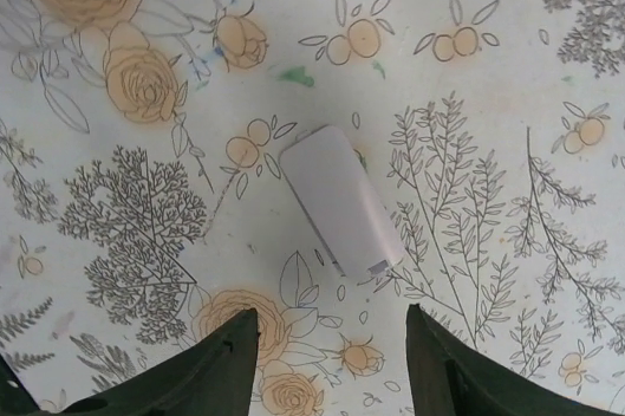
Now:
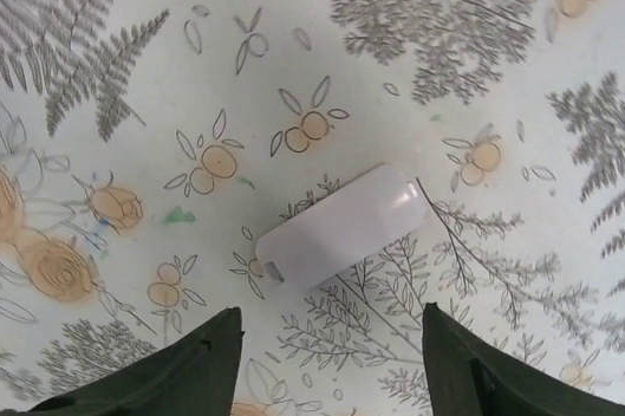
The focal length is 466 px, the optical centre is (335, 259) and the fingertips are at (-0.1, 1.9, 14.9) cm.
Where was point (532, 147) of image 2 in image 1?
out of view
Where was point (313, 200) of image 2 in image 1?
[432, 112]
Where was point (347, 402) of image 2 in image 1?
[368, 328]
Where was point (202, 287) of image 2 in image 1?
[285, 159]
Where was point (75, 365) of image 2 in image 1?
[106, 197]
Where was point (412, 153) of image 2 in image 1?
[535, 102]
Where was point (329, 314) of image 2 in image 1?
[394, 230]
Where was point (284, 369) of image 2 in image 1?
[324, 273]
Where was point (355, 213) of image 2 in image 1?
[463, 139]
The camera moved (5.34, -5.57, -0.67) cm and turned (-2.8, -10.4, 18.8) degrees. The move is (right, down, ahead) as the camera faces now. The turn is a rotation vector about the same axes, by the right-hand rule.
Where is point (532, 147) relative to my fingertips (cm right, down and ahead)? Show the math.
Match in image 1: out of view, so can't triangulate
Estimated depth ≈ 16.1 cm
Right of the camera = (x - centre x) · depth / focal length = (532 - 335) · 16.1 / 466 = 6.8 cm
Down from the camera = (y - centre y) · depth / focal length = (147 - 259) · 16.1 / 466 = -3.9 cm
Offset = (right, down, depth) - fingertips = (6.8, -3.9, 16.1) - (-0.1, 1.9, 14.9) = (6.9, -5.8, 1.2) cm
Between the fingers? no
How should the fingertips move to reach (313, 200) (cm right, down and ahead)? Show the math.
Match in image 1: (432, 112)
Lens distortion: small
Corrected for the turn = (432, 112) rotated by (2.8, 10.4, -18.8) degrees = (464, 40)
Parallax in y = 40 - 200 = -160 px
Pixels from centre = 40 - 259 = -219 px
Depth = (focal length · move down - pixels from centre · move ahead) / parallax = (466 · (-5.57) - (-219) · (-0.67)) / (-160) = (-2595.62 - 146.73) / (-160) = -2742.35 / (-160) = 17.1 cm
Right of the camera = (x - centre x) · depth / focal length = (313 - 335) · 17.1 / 466 = -0.8 cm
Down from the camera = (y - centre y) · depth / focal length = (200 - 259) · 17.1 / 466 = -2.2 cm
Offset = (right, down, depth) - fingertips = (-0.8, -2.2, 17.1) - (-0.1, 1.9, 14.9) = (-0.7, -4.1, 2.2) cm
Between the fingers? no
